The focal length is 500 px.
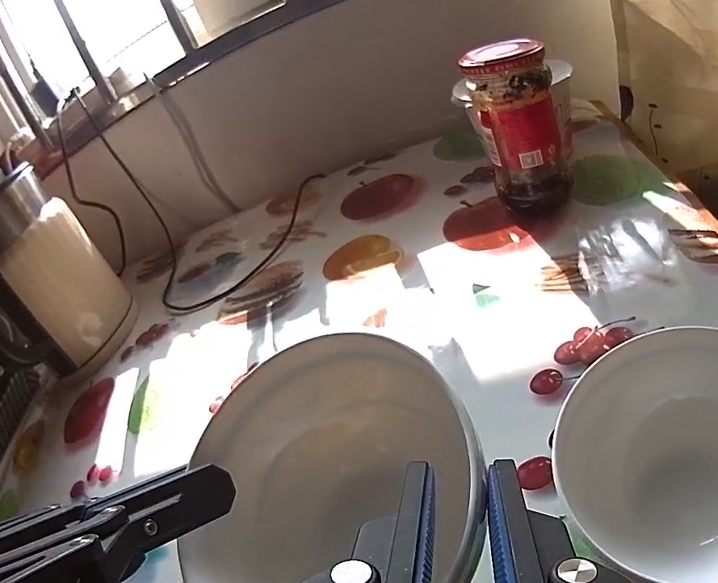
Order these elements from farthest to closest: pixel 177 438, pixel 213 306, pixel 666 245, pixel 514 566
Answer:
1. pixel 213 306
2. pixel 177 438
3. pixel 666 245
4. pixel 514 566

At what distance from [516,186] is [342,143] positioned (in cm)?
29.6

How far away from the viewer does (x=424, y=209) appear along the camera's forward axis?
455mm

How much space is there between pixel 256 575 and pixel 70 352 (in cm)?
45.4

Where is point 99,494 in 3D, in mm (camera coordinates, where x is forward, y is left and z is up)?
(354, 227, -159)

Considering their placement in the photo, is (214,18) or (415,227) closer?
(415,227)

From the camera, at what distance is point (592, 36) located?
49.4 cm

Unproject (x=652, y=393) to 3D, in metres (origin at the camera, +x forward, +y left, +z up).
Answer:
(0.175, -0.119, -0.041)

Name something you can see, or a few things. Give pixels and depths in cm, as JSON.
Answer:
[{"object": "red-lidded jar", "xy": [527, 138], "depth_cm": 34.1}, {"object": "kettle", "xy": [51, 283], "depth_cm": 46.7}]

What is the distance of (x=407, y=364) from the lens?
6.03 inches

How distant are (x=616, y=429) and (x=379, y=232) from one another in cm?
31.2

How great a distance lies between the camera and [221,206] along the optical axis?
0.67 m

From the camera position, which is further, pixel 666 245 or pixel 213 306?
pixel 213 306

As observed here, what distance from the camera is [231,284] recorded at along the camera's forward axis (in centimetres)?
50.7

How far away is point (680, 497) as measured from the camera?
0.541 feet

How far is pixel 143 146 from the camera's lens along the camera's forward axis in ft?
2.02

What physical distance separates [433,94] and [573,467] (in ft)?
1.65

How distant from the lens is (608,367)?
18.0cm
